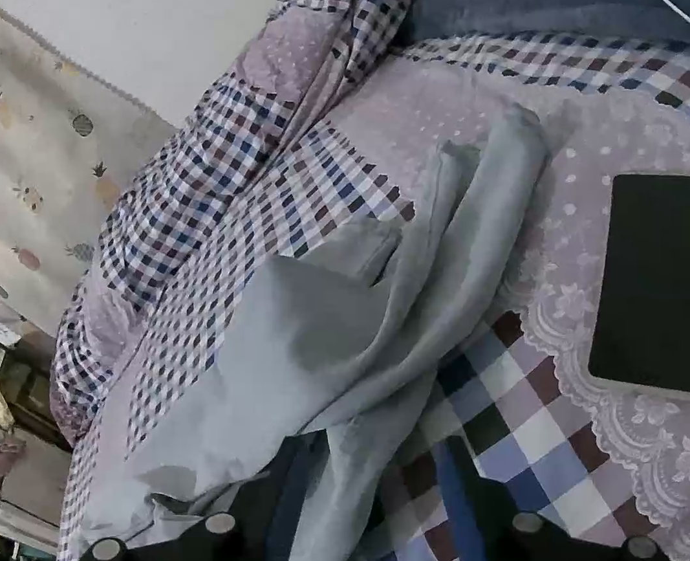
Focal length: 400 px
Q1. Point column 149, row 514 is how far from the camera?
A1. That's 346 mm.

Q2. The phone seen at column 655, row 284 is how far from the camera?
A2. That's 184 mm.

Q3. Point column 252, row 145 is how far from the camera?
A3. That's 882 mm.

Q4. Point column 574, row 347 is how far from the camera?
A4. That's 204 mm.

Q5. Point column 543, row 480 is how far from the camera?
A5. That's 174 mm.

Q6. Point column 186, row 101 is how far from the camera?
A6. That's 1212 mm.

